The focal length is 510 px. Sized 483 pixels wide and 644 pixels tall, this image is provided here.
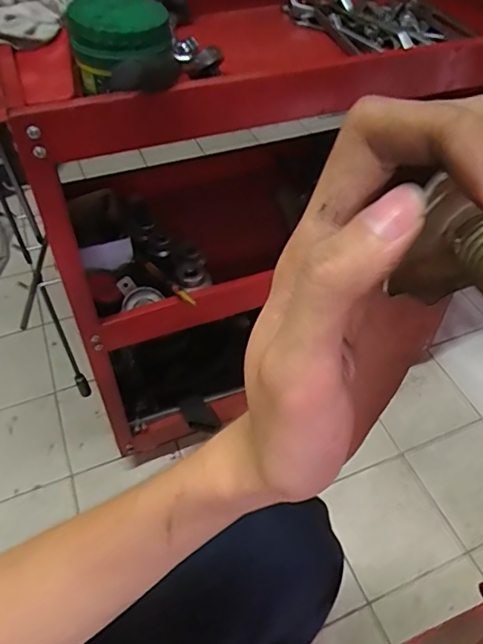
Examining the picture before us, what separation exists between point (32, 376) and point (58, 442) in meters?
0.292

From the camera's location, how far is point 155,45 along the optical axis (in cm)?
51.3

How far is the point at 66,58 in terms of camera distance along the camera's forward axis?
57.6cm

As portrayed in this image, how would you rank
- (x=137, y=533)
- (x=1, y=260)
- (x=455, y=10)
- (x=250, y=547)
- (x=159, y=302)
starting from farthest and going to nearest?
1. (x=1, y=260)
2. (x=455, y=10)
3. (x=159, y=302)
4. (x=250, y=547)
5. (x=137, y=533)

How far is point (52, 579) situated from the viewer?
27.3 centimetres

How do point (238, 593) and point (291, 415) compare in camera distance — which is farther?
point (238, 593)

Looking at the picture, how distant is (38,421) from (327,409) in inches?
42.12

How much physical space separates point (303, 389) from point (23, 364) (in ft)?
4.213

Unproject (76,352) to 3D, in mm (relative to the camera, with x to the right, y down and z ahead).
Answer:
(-385, 71, 1221)

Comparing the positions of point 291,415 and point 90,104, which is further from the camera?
point 90,104

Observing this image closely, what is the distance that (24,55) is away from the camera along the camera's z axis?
1.894 feet

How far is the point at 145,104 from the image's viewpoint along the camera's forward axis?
0.486 meters

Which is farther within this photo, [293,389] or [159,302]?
[159,302]

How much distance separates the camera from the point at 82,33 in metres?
0.504

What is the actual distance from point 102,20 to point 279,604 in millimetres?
526

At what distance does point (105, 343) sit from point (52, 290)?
0.558 meters

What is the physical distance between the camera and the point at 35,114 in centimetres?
47.0

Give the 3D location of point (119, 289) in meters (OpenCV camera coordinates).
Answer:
(-0.180, -0.048, 0.763)

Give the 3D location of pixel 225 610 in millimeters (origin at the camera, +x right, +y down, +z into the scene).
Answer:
(-10, 196, 357)

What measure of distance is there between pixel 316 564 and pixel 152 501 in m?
0.214

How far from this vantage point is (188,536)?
0.731ft

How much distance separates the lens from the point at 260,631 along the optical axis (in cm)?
37.0

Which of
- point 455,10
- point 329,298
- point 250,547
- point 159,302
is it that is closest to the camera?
point 329,298
